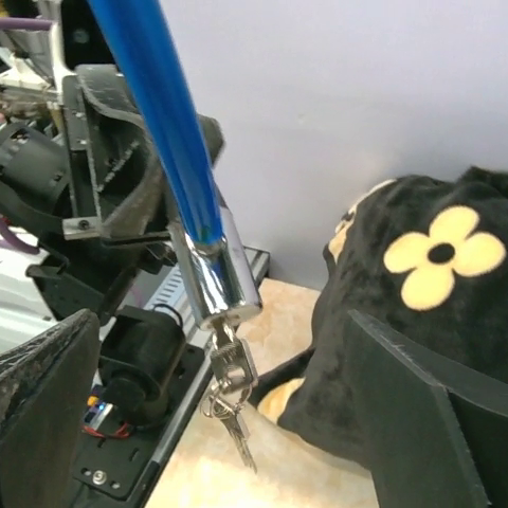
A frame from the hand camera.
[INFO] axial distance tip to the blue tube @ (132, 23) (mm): 7
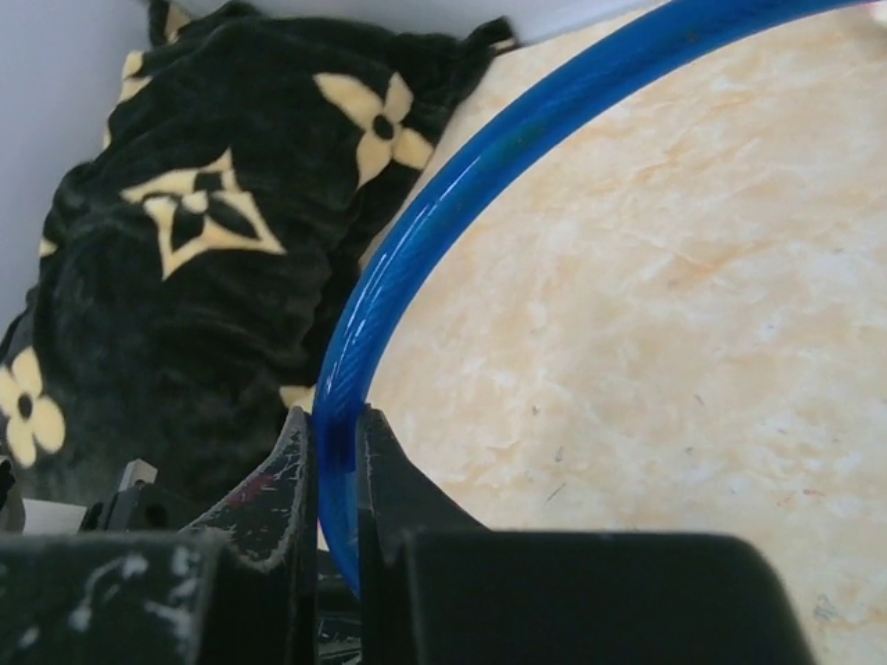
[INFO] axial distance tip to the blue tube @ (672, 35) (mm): 18
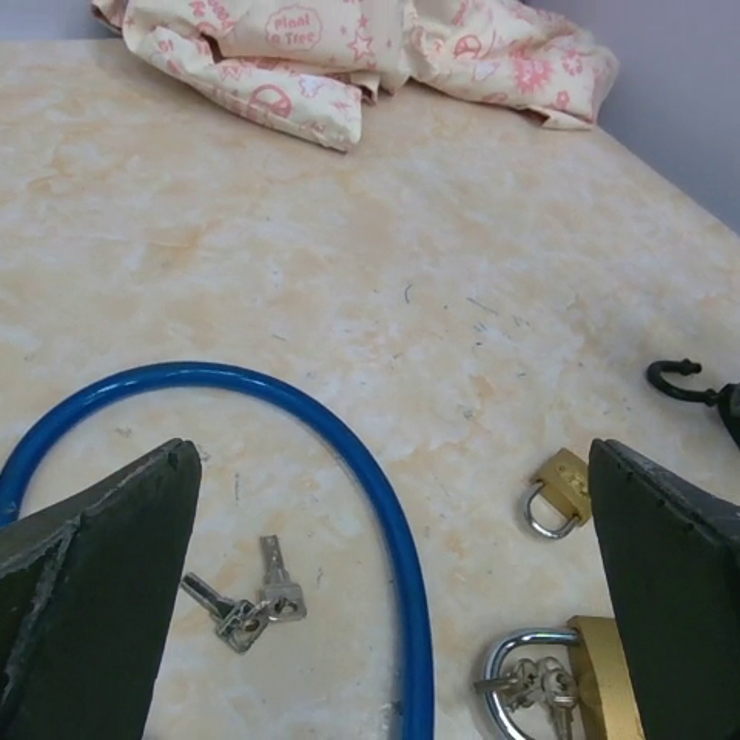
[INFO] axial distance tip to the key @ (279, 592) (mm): 29
